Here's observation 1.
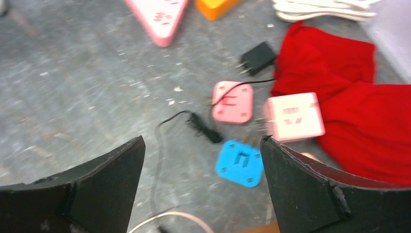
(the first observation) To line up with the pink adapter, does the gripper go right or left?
right
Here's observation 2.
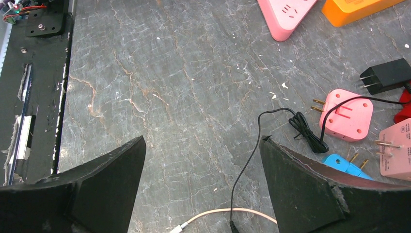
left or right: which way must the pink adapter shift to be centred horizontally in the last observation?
left
